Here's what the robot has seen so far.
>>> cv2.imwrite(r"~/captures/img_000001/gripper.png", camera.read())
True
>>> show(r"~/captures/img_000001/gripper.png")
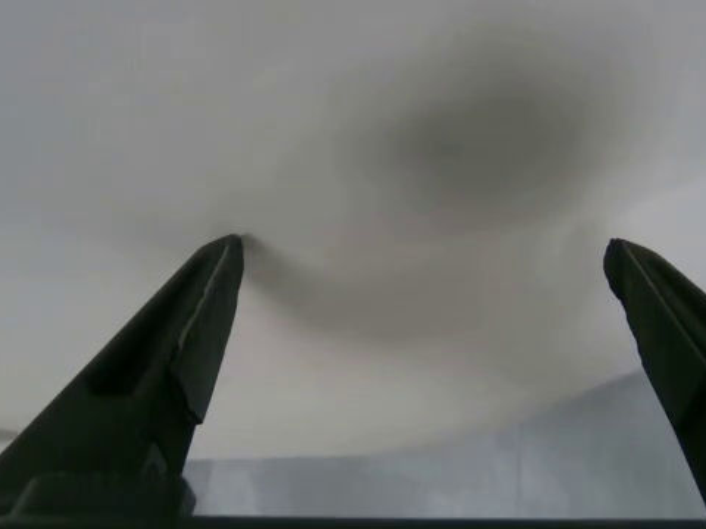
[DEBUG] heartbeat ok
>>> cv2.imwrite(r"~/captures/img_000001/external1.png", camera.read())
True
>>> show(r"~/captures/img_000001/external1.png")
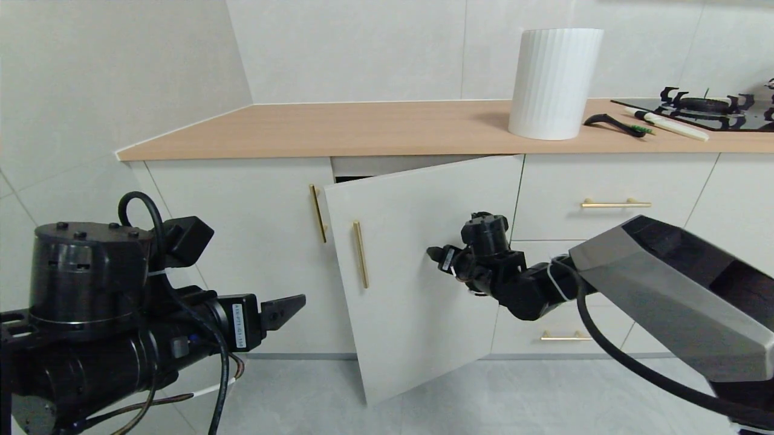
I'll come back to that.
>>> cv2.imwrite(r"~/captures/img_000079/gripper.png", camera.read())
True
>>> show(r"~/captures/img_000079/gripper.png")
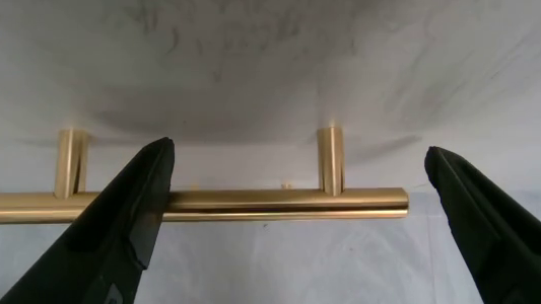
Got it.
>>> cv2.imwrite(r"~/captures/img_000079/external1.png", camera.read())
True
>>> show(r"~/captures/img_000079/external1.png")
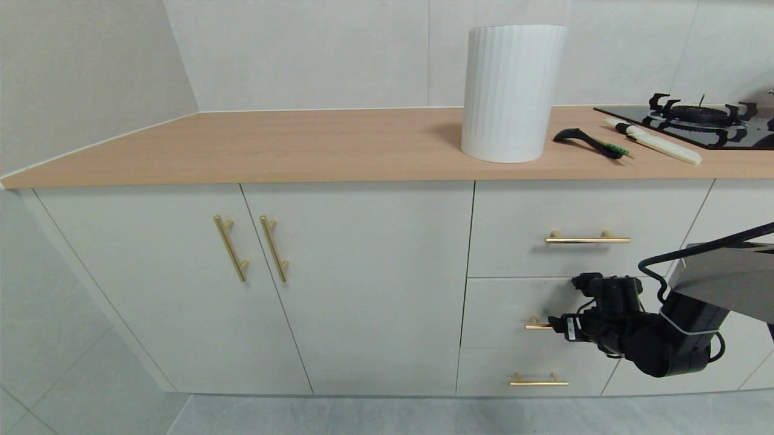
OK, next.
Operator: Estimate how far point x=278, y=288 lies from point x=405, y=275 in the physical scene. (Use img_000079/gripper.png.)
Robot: 19.9cm
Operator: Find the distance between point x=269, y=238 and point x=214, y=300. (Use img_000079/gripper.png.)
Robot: 12.2cm
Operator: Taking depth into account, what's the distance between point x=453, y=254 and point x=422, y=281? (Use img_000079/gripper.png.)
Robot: 6.7cm
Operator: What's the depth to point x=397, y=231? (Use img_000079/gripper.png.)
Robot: 52.2cm
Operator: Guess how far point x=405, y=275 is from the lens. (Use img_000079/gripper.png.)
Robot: 50.8cm
